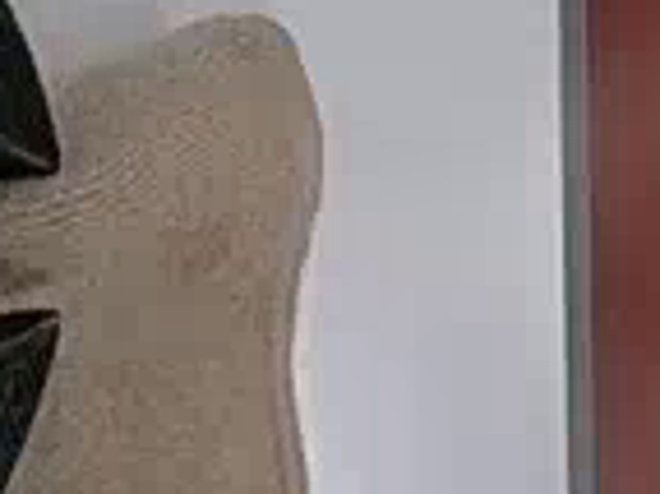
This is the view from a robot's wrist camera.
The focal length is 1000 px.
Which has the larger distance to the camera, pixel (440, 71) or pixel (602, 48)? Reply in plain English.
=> Measured from the camera, the farther of pixel (440, 71) and pixel (602, 48) is pixel (602, 48).
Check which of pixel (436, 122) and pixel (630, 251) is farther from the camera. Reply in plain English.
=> Checking pixel (436, 122) against pixel (630, 251), the farther from the camera turns out to be pixel (630, 251).
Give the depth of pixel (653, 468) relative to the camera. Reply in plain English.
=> The distance from the camera to pixel (653, 468) is 259.2cm.
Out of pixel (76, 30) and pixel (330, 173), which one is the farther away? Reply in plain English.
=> Between pixel (76, 30) and pixel (330, 173), the one lying at greater depth is pixel (330, 173).
